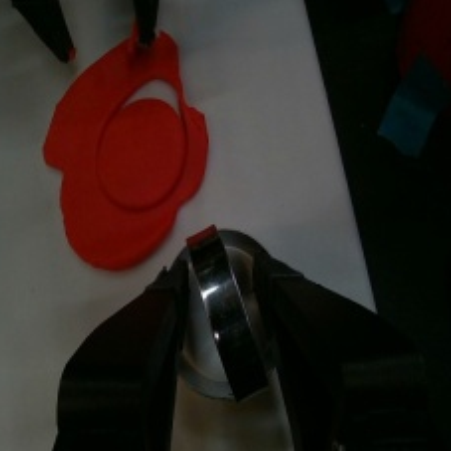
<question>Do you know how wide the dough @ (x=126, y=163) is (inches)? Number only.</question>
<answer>3.2</answer>
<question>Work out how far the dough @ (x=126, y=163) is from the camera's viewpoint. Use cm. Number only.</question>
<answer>16.3</answer>
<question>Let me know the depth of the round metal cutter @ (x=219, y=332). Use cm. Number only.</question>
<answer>10.4</answer>
